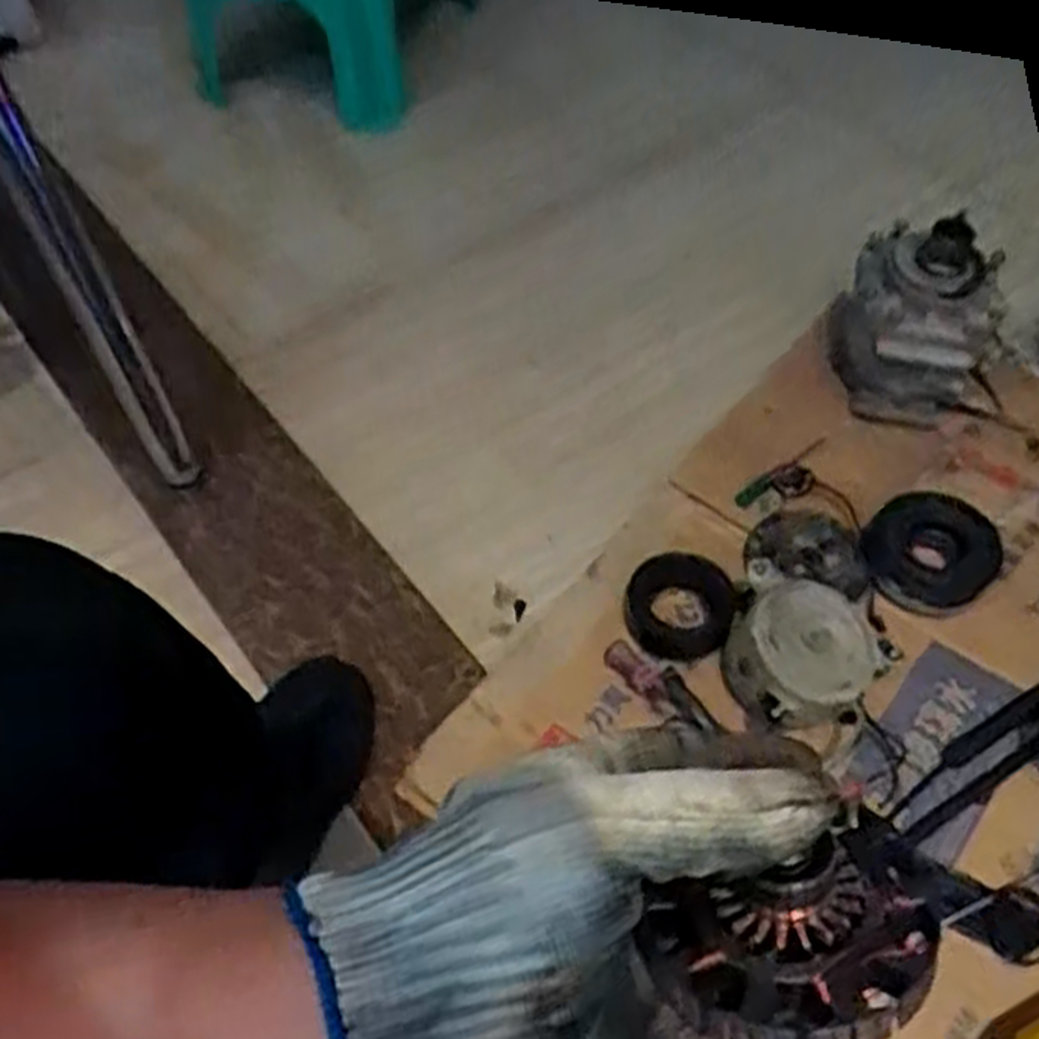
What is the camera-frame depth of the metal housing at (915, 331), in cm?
106.9
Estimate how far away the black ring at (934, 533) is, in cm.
96.3
